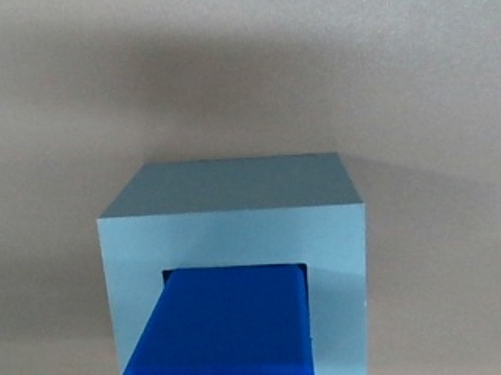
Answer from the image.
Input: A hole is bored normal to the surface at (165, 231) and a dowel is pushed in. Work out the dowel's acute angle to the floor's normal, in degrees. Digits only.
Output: 1
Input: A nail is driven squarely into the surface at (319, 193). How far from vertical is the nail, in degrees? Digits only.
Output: 89
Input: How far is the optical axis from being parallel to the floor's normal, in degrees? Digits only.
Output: 16
